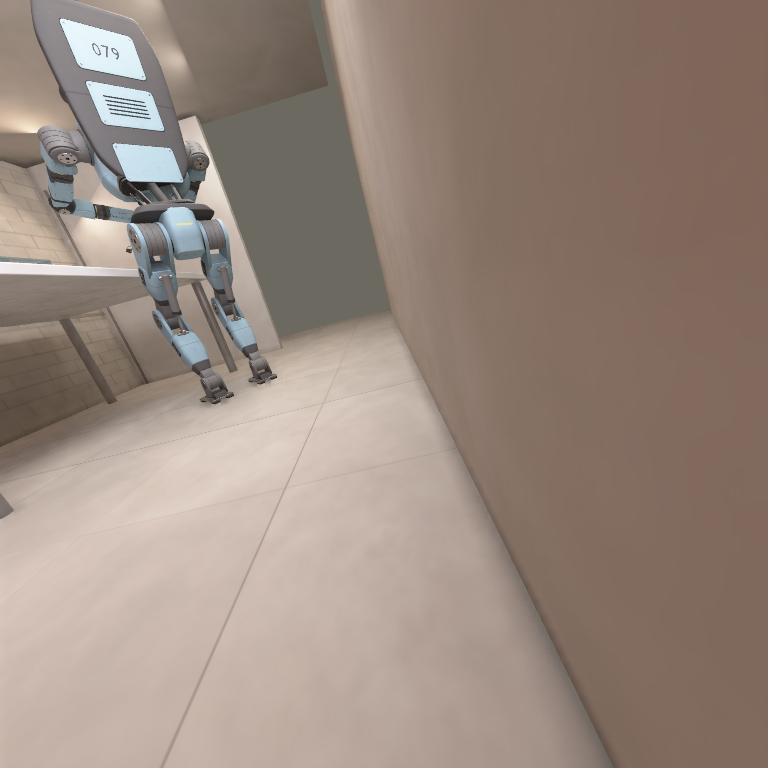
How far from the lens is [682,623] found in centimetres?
12.8

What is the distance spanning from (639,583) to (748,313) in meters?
0.141

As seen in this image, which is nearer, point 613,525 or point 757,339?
point 757,339

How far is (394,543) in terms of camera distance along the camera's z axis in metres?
0.506

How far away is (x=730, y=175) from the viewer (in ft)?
0.243

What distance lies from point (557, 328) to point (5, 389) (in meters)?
3.558

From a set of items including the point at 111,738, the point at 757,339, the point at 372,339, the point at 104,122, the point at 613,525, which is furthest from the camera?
the point at 372,339

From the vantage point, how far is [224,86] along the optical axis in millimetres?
2478

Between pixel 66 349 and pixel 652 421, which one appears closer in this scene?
pixel 652 421

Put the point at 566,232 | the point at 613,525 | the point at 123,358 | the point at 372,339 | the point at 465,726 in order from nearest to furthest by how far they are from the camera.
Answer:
1. the point at 566,232
2. the point at 613,525
3. the point at 465,726
4. the point at 372,339
5. the point at 123,358

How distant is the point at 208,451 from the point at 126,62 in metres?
1.800

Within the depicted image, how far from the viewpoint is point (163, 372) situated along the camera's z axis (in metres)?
3.396

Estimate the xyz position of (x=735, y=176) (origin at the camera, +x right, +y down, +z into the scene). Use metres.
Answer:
(0.085, -0.050, 0.073)

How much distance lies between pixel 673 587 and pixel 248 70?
3599 millimetres

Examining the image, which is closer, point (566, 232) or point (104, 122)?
point (566, 232)

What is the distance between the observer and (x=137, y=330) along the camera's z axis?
10.643 ft

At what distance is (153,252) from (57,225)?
2.634m

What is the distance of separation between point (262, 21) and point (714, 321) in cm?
319.4

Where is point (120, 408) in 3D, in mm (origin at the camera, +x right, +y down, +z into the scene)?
(-2052, 191, 2368)

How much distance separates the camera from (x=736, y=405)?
0.281 ft

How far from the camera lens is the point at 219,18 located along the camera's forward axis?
6.292 feet

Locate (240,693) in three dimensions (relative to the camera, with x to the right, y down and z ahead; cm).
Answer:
(-16.9, 36.5, 35.9)

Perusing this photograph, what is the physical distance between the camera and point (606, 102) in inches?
4.04
